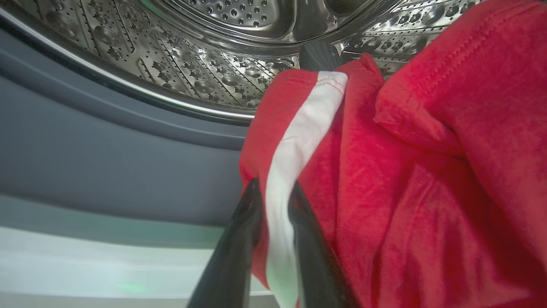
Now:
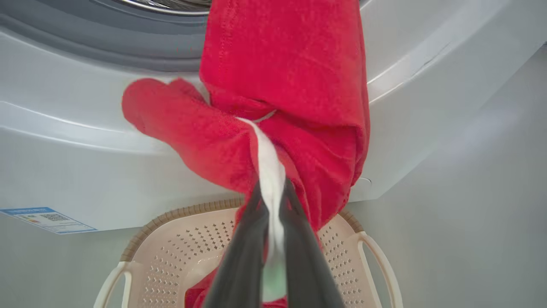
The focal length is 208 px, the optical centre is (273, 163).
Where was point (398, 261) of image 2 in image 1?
out of view
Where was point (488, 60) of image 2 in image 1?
out of view
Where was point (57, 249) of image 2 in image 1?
out of view
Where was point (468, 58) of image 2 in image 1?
out of view
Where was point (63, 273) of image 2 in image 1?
out of view
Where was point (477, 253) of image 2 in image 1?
out of view
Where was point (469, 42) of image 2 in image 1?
out of view
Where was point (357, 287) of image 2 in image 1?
out of view
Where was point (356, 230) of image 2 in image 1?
out of view
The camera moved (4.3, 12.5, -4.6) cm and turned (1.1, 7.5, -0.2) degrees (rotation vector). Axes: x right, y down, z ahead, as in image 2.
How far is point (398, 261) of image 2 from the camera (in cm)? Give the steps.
In image 1: out of view, so can't triangulate
Estimated depth ≈ 41.2 cm
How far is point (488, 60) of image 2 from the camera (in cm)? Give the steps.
In image 1: out of view, so can't triangulate
Estimated depth ≈ 16.2 cm
